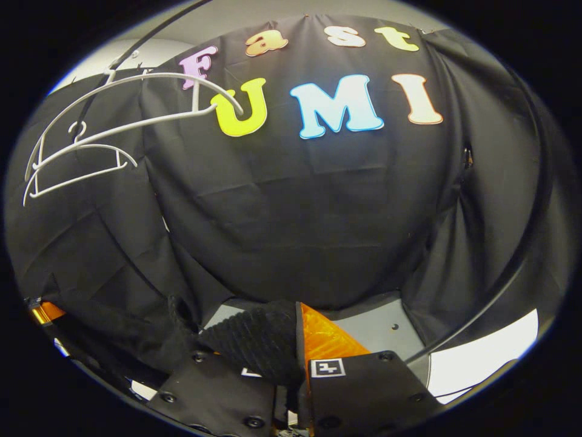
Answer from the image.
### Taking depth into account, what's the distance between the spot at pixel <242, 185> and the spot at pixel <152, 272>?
The distance of the spot at pixel <242, 185> from the spot at pixel <152, 272> is about 823 millimeters.

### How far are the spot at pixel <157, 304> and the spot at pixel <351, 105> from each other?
A string stretched from the spot at pixel <157, 304> to the spot at pixel <351, 105> would measure 1527 millimeters.

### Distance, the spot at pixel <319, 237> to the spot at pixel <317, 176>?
The real-world distance between the spot at pixel <319, 237> and the spot at pixel <317, 176> is approximately 306 millimeters.

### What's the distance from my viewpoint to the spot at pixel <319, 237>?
From the viewpoint of this photo, the spot at pixel <319, 237> is 874 millimeters away.

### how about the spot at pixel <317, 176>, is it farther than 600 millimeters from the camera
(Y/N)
Y

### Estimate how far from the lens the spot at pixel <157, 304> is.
As far as I can tell, the spot at pixel <157, 304> is 856 millimeters from the camera.

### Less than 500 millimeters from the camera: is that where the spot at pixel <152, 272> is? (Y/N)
N

